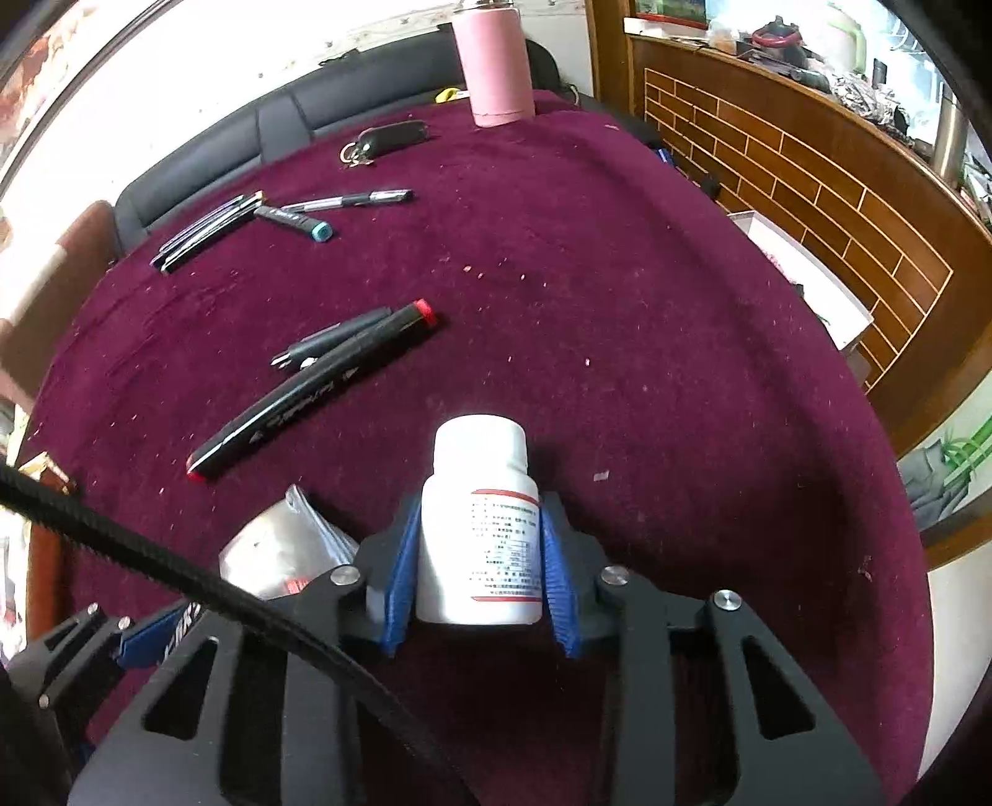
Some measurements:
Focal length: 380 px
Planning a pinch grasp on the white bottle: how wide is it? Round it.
3cm
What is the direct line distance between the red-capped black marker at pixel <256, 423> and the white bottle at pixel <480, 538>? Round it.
12cm
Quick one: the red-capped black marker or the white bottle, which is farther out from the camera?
The red-capped black marker
